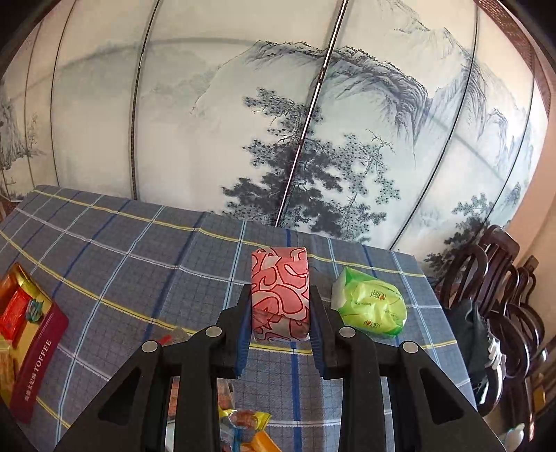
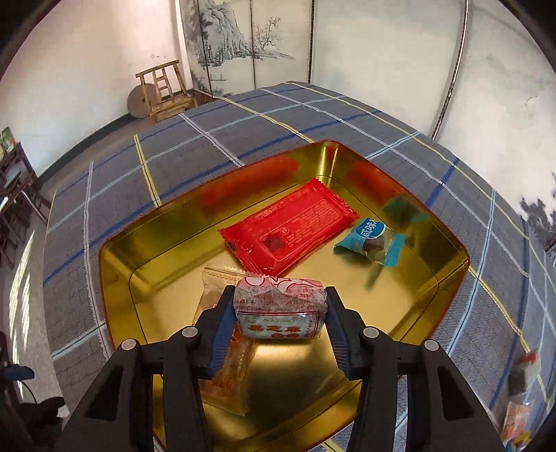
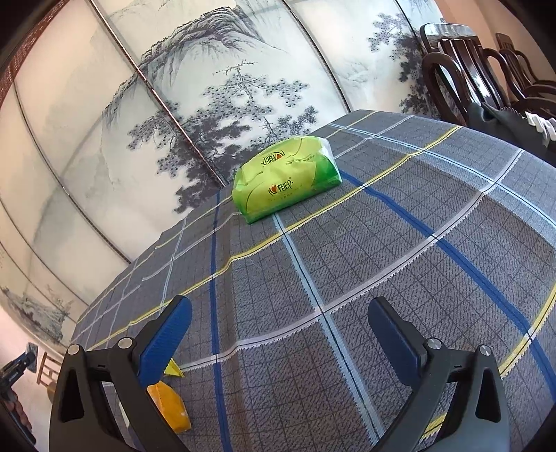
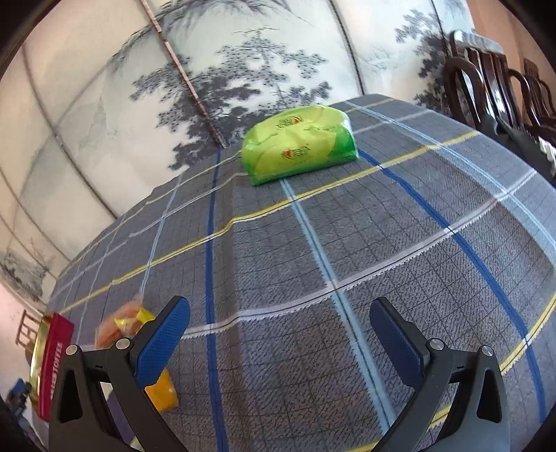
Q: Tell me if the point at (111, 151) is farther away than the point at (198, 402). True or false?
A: true
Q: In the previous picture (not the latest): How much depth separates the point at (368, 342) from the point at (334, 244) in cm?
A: 7.5 cm
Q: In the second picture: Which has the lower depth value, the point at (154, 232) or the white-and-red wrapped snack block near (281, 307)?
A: the white-and-red wrapped snack block near (281, 307)
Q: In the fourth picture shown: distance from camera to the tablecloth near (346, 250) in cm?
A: 15.8 cm
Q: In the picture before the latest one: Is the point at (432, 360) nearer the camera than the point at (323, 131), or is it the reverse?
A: the point at (432, 360)
